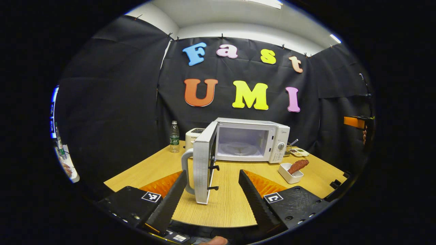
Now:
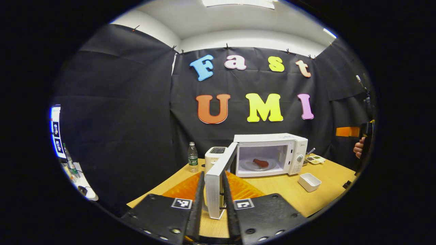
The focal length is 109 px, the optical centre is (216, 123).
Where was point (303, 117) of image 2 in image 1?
[289, 109]
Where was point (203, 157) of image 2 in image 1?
[184, 138]
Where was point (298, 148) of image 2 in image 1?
[279, 135]
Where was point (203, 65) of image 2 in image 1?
[195, 51]
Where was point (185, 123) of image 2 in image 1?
[171, 105]
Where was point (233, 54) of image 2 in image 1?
[226, 43]
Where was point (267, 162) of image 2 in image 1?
[247, 147]
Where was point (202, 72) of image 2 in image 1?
[193, 57]
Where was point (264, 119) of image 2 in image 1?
[249, 106]
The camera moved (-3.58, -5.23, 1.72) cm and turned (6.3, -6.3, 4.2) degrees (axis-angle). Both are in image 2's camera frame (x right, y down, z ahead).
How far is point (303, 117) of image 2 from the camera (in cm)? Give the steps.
In image 1: (289, 109)
Lens distortion: too large to triangulate
Depth ≈ 77.0 cm
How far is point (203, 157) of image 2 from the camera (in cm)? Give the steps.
In image 1: (184, 138)
Lens distortion: too large to triangulate
Depth ≈ 92.2 cm
